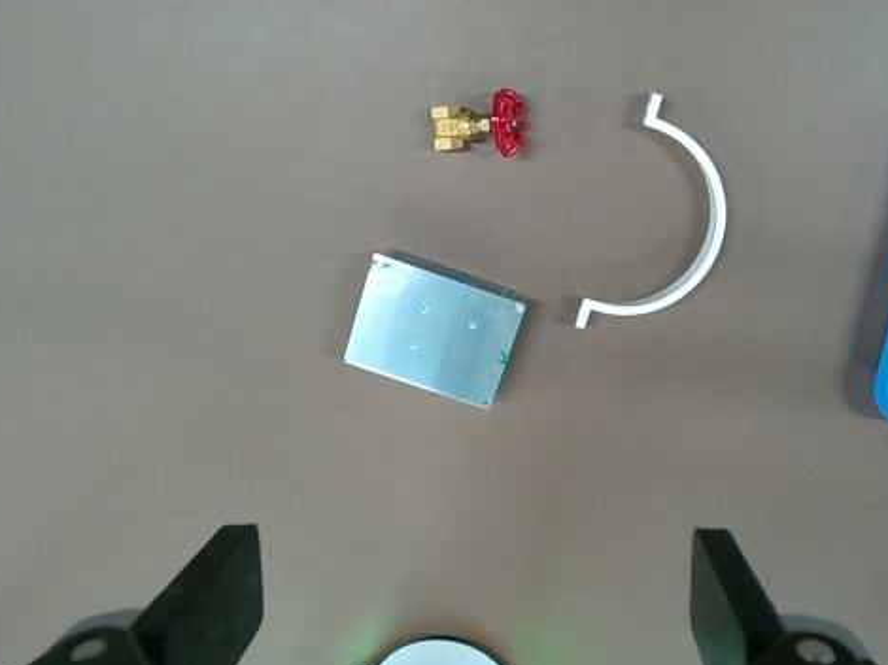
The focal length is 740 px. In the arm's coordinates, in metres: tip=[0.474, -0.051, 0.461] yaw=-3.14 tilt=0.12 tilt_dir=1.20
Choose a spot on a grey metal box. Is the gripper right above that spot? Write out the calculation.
Grey metal box: pixel (433, 329)
Where the gripper would land: (533, 254)
Offset right in the image ≈ -0.082 m
Offset up in the image ≈ -0.056 m
Image right, in the arm's axes = (cos(yaw), sin(yaw)) = (cos(-3.14), sin(-3.14)) = (-1.000, -0.002)
Image up, in the arm's axes = (-sin(yaw), cos(yaw)) = (0.002, -1.000)
Move = offset right * image right + offset up * image up = -0.082 * (-1.000, -0.002) + (-0.056) * (0.002, -1.000) = (0.082, 0.056) m
Target = tip + move = (0.474, -0.051) + (0.082, 0.056) = (0.556, 0.005) m
Length of the move = sqrt(0.082^2 + 0.056^2) = 0.099 m
Lined up (within 0.02 m)? 0.099 >= 0.02, so no
